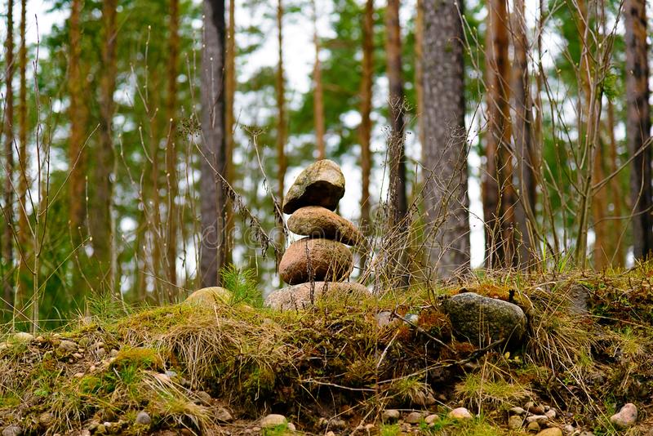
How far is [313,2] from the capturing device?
1598 centimetres

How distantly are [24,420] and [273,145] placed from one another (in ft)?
53.0

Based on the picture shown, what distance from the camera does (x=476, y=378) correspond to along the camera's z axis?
3.62 meters

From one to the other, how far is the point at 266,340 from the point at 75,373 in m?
1.04

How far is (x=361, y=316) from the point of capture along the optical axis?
3.89 meters

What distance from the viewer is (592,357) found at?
156 inches

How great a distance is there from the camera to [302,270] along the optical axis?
4.64 meters

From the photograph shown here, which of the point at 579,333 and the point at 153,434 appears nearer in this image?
the point at 153,434

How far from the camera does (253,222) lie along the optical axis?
4676 millimetres

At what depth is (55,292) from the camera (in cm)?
590

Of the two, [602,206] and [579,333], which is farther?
[602,206]

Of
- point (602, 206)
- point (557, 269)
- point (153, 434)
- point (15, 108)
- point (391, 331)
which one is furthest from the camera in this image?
point (602, 206)

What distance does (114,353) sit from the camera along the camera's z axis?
12.0 ft

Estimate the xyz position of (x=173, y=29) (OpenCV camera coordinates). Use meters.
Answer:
(-2.50, -3.07, 10.64)

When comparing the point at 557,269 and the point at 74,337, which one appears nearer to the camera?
the point at 74,337

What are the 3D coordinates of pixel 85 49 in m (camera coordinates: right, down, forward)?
(-4.52, -3.16, 12.23)

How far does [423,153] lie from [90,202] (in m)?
6.94

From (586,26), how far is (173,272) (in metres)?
4.93

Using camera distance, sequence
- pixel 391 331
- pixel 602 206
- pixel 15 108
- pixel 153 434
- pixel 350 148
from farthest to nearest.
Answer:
pixel 350 148, pixel 602 206, pixel 15 108, pixel 391 331, pixel 153 434

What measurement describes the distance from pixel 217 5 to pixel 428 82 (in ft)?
9.95

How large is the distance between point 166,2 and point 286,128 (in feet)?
12.8

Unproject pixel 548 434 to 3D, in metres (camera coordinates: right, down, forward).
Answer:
(1.12, 1.09, 3.28)

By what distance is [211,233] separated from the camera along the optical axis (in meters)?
7.75
